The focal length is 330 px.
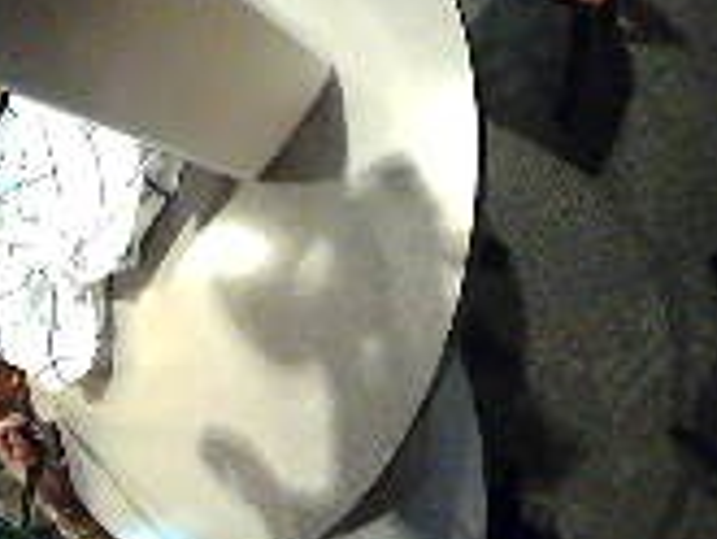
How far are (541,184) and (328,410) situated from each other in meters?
0.77

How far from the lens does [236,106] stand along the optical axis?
0.10m

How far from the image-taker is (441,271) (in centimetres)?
10.2

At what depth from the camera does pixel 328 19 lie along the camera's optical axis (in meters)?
0.12

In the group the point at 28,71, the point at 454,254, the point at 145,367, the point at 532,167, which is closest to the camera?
the point at 28,71

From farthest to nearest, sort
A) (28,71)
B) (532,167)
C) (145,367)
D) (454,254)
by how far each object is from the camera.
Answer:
1. (532,167)
2. (145,367)
3. (454,254)
4. (28,71)

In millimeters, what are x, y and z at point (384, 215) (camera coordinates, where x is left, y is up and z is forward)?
(-9, 18, 109)

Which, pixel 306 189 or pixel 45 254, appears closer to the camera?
pixel 306 189

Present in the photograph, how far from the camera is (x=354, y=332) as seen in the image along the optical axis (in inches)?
4.46

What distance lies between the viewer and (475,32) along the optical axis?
0.73 m

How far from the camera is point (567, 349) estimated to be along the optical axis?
0.69 m

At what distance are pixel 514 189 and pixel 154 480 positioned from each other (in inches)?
32.06

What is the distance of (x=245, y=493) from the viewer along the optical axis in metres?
0.13

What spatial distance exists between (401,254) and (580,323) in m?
0.77

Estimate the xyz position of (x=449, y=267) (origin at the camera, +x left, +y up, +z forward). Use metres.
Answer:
(-0.028, 0.000, 0.101)

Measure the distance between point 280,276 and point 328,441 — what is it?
65mm

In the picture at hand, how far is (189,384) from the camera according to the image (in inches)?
5.79

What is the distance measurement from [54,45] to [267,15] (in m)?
0.06

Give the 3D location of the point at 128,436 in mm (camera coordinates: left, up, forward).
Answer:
(143, -118, 174)

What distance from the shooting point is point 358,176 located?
0.370 ft

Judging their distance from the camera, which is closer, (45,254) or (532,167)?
(45,254)

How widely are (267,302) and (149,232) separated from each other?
0.09 meters

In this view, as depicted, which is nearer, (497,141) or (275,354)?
(275,354)
